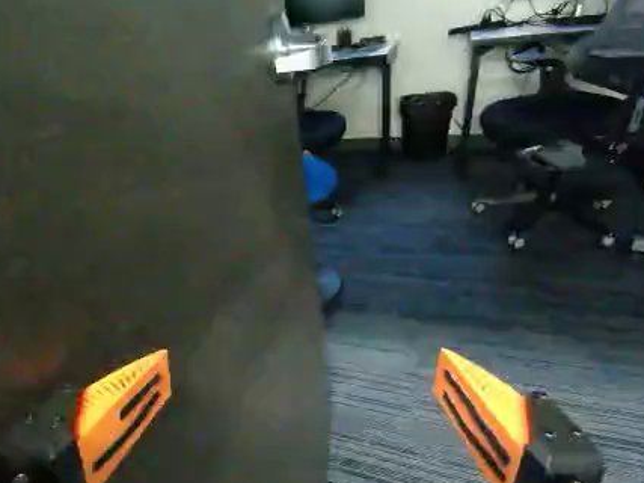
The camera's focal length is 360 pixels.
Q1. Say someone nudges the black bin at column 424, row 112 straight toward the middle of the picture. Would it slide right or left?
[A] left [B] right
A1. A

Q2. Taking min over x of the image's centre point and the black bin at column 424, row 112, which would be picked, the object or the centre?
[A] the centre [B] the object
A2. A

